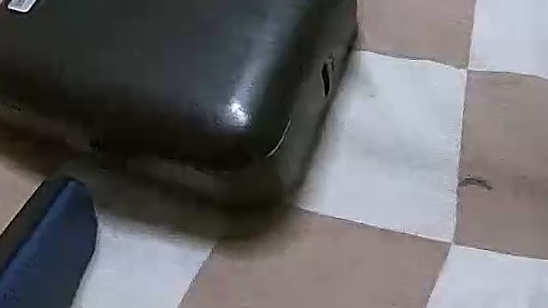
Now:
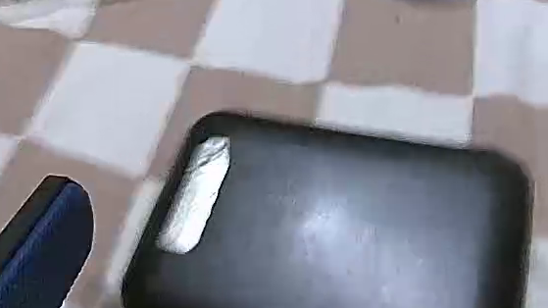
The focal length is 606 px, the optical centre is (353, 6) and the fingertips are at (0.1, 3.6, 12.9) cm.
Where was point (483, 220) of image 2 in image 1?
out of view
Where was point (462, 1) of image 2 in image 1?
out of view
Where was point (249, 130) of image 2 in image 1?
out of view
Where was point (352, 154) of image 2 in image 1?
out of view
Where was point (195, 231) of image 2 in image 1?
[34, 2]
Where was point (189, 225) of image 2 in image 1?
out of view
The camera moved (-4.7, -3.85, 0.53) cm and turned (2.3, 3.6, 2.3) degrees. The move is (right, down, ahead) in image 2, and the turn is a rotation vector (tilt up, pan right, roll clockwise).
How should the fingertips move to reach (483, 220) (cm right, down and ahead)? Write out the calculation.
Match in image 1: out of view, so can't triangulate
Depth ~ 11.2 cm
Right of the camera ~ 2.6 cm
Down from the camera ~ 4.2 cm
Offset = (right, down, depth) - fingertips = (2.6, 4.2, 11.2) - (0.1, 3.6, 12.9) = (2.5, 0.6, -1.7) cm
Would the fingertips close on that exact spot? maybe
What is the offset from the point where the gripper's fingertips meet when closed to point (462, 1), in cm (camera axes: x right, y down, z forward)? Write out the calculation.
Match in image 1: out of view, so can't triangulate
Depth ~ 18.1 cm
Right of the camera = (x - centre x) * depth / focal length = (462 - 353) * 18.1 / 606 = 3.3 cm
Down from the camera = (y - centre y) * depth / focal length = (1 - 6) * 18.1 / 606 = -0.1 cm
Offset = (right, down, depth) - fingertips = (3.3, -0.1, 18.1) - (0.1, 3.6, 12.9) = (3.2, -3.7, 5.2) cm
Would the fingertips close on that exact spot? no
